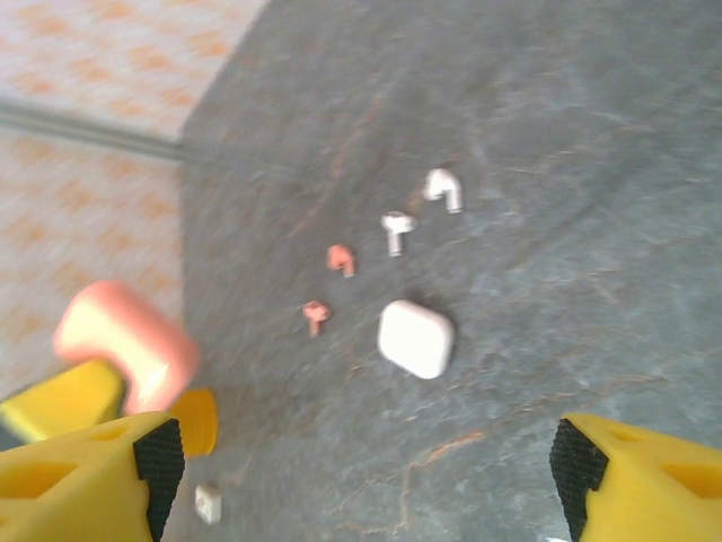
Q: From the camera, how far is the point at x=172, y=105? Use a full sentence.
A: The distance from the camera to the point at x=172, y=105 is 0.744 m.
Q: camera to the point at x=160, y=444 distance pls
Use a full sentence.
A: The image puts the point at x=160, y=444 at a depth of 0.085 m.
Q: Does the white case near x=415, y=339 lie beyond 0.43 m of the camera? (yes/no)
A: no
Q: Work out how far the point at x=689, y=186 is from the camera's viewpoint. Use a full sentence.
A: The z-distance from the camera to the point at x=689, y=186 is 0.198 m.
